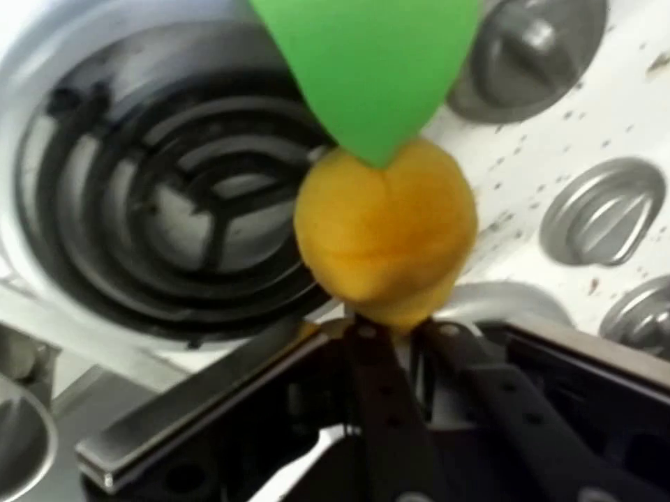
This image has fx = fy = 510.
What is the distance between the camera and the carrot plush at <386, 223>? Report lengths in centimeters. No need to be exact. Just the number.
12
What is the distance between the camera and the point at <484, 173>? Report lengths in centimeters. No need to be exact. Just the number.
20
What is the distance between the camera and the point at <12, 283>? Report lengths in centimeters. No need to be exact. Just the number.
16
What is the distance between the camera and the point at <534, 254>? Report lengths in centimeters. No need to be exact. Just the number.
23
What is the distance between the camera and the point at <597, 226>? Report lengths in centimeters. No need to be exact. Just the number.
23
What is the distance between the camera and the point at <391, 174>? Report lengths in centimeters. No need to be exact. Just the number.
12
